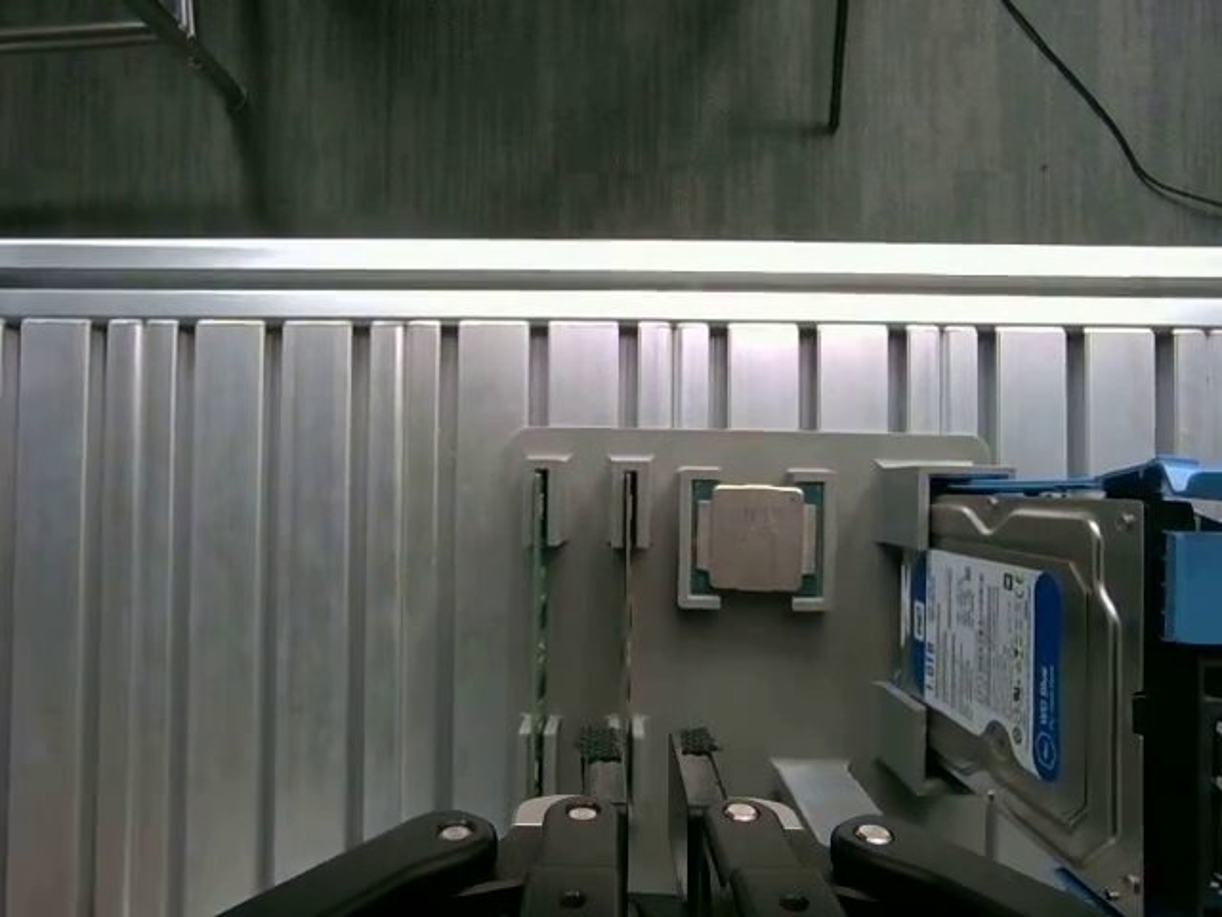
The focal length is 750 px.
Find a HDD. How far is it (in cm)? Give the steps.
Pixel: (993, 660)
Opposite edges: (1020, 821), (1023, 497)
Apparent size = sqrt((1023 - 1020)^2 + (821 - 497)^2) = 324 px
True size ≈ 9.7 cm
Distance = focal length * true size / apparent size = 750 * 9.7 / 324 = 22.5 cm
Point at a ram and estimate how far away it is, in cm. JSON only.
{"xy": [629, 593], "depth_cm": 31.1}
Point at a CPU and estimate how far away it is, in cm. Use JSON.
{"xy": [757, 537], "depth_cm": 31.0}
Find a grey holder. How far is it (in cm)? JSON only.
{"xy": [766, 667], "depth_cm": 32.3}
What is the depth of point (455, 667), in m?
0.329
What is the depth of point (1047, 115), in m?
1.205
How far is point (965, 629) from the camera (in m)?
0.259
